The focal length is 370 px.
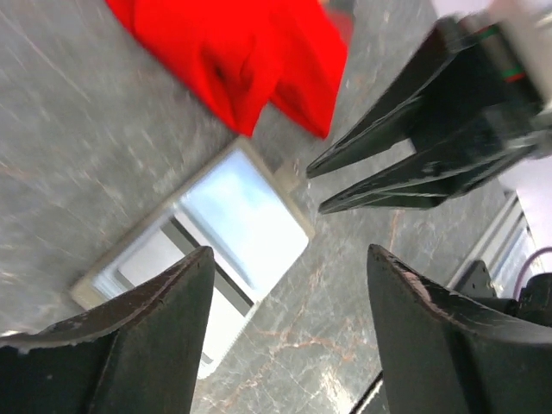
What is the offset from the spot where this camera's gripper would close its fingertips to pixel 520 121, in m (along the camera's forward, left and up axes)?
(0.010, -0.103, 0.057)

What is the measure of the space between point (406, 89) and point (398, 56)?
0.305m

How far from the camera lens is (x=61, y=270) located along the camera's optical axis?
0.703ft

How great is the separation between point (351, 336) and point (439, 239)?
0.635 feet

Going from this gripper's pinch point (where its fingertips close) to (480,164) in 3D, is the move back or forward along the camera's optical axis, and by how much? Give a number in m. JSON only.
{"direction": "forward", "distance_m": 0.027}

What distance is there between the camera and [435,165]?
0.193 m

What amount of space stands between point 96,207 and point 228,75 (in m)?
0.120

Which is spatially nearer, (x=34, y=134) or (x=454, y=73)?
(x=454, y=73)

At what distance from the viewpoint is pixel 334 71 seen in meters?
0.371

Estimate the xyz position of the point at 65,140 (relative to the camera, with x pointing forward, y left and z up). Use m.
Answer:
(0.226, 0.125, 0.040)

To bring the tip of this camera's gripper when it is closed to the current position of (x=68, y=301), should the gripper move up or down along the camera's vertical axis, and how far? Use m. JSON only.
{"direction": "down", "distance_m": 0.034}

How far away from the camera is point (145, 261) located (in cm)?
22.8

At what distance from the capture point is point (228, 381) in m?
0.263

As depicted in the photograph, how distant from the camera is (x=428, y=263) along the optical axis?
432mm

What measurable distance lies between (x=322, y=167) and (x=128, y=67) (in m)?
0.147

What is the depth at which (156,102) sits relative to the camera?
263 millimetres

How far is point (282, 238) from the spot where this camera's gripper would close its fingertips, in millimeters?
142

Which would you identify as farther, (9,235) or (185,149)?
(185,149)

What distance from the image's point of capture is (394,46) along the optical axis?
18.23 inches

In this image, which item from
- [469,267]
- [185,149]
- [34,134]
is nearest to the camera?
[34,134]

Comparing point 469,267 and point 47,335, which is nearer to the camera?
point 47,335

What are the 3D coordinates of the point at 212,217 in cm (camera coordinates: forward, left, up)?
(26.3, 4.4, -0.8)

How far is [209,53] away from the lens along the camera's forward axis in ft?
0.782

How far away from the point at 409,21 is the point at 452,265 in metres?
0.330

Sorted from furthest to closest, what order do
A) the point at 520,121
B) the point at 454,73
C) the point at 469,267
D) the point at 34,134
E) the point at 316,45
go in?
the point at 469,267 → the point at 316,45 → the point at 34,134 → the point at 454,73 → the point at 520,121

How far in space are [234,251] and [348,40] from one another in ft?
0.871

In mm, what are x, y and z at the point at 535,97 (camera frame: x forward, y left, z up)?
(161, -117, 49)
